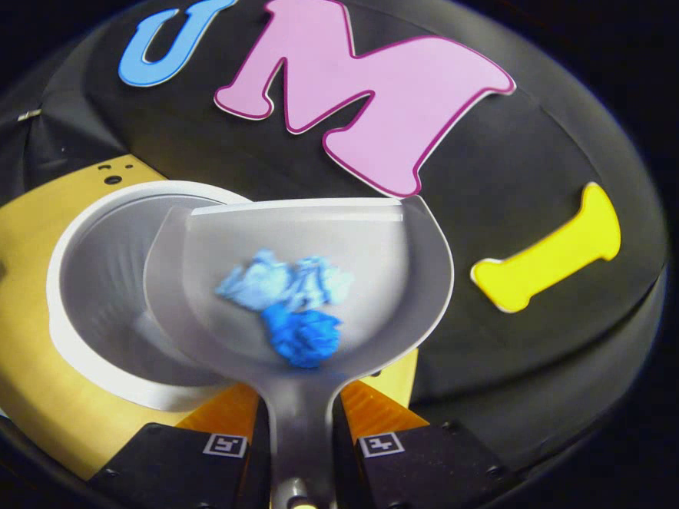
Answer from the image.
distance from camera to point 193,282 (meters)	0.157
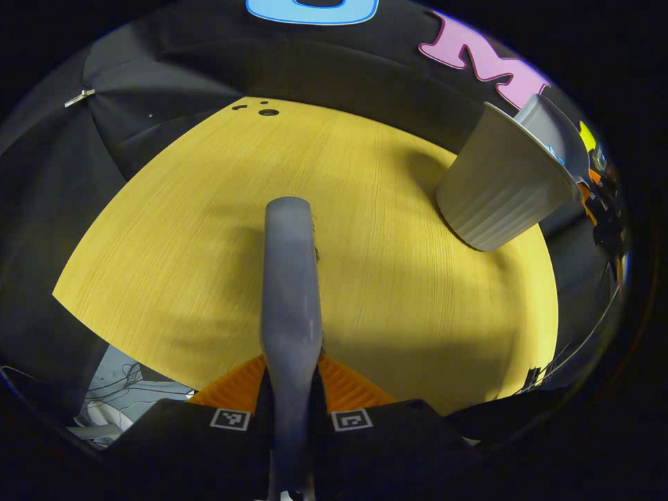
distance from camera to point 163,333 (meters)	0.174
